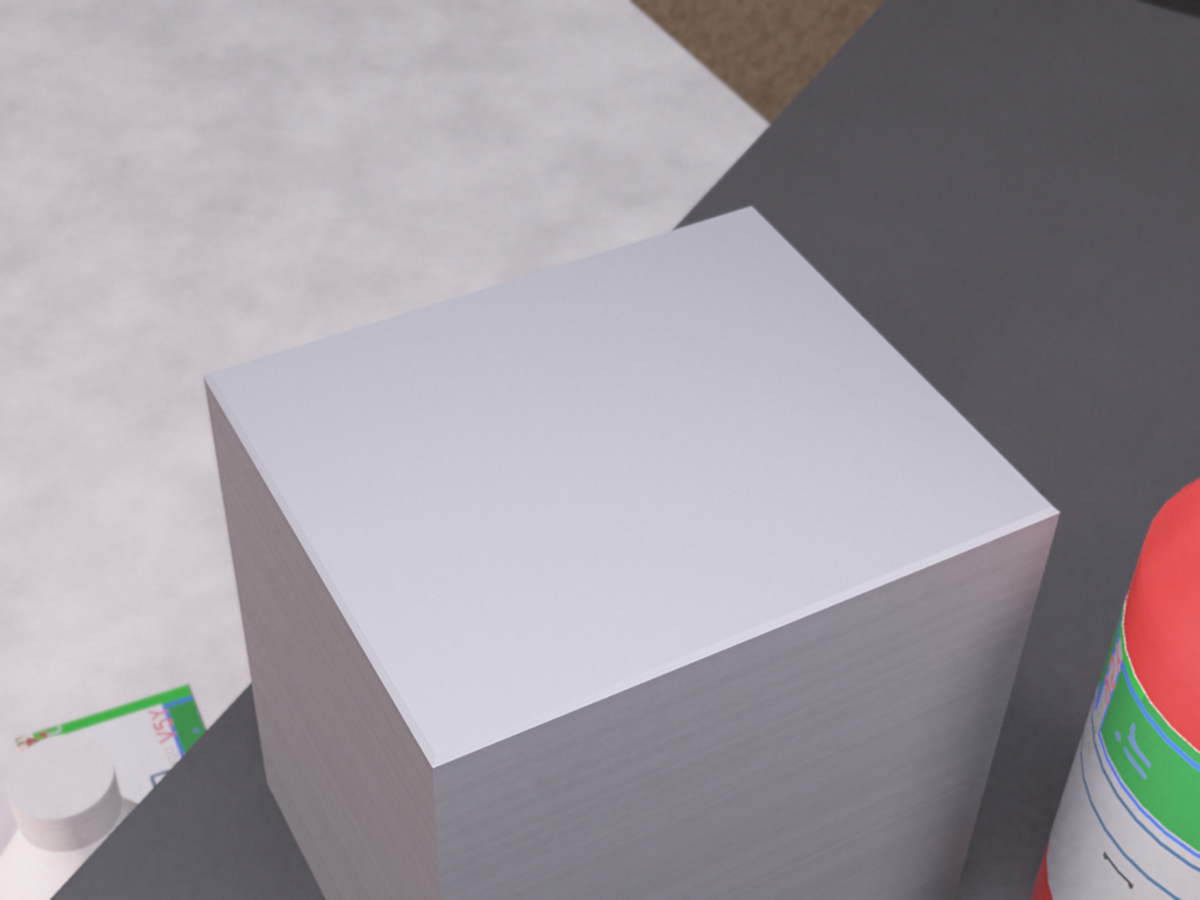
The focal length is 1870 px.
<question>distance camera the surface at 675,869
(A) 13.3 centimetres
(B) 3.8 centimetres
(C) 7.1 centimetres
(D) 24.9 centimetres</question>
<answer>(D)</answer>
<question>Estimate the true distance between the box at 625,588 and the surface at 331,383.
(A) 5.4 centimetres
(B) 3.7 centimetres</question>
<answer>(A)</answer>
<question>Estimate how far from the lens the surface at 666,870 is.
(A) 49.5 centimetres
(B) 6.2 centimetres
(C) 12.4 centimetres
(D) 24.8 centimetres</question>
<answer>(D)</answer>
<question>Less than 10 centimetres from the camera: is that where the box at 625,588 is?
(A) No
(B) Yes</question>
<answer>(A)</answer>
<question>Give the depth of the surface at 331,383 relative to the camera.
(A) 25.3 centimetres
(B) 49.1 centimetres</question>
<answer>(A)</answer>
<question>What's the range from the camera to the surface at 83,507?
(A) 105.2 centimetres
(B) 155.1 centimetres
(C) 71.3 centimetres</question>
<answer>(A)</answer>
